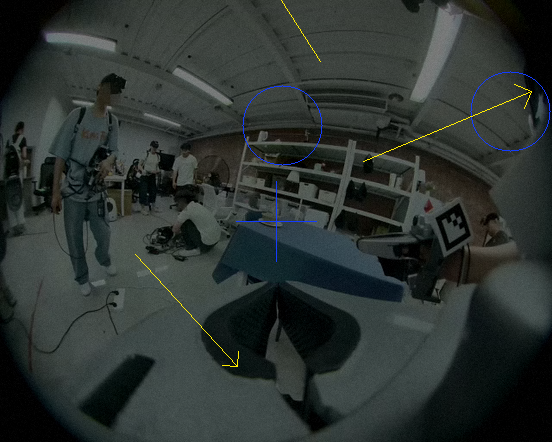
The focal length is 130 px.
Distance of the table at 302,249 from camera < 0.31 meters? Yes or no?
No.
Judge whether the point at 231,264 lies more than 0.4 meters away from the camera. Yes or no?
Yes.
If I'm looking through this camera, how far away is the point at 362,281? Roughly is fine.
About 0.4 meters.
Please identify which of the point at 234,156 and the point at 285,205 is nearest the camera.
The point at 285,205.
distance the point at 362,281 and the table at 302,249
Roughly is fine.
About 0.3 meters.
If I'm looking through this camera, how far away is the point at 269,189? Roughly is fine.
About 2.3 meters.
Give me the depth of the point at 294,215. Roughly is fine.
About 2.1 meters.
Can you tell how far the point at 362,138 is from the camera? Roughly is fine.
About 2.0 meters.
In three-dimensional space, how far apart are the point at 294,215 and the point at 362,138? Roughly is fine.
About 2.1 meters.
